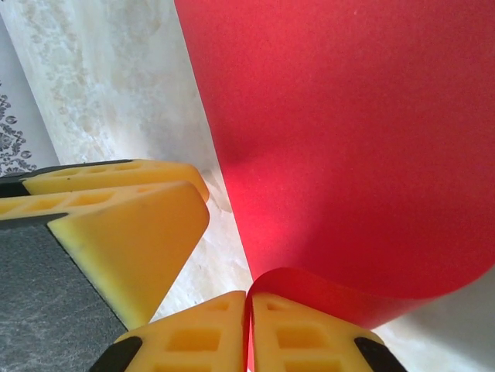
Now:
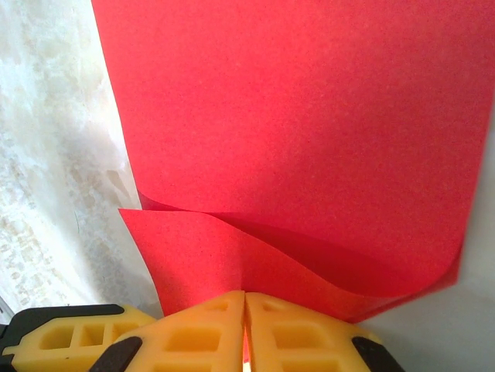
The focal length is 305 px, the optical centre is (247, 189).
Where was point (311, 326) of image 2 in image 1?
on the gripper
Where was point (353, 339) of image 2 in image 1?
on the gripper
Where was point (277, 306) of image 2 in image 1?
on the gripper
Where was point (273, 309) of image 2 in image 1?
on the gripper
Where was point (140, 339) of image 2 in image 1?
on the gripper
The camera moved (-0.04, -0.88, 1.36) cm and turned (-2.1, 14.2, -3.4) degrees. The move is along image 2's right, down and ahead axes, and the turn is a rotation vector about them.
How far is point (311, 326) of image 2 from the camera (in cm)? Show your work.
In image 1: it moves with the camera, so can't triangulate
Depth by eye ≈ 6.9 cm
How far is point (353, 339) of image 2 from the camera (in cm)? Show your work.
In image 1: it moves with the camera, so can't triangulate
Depth by eye ≈ 6.2 cm
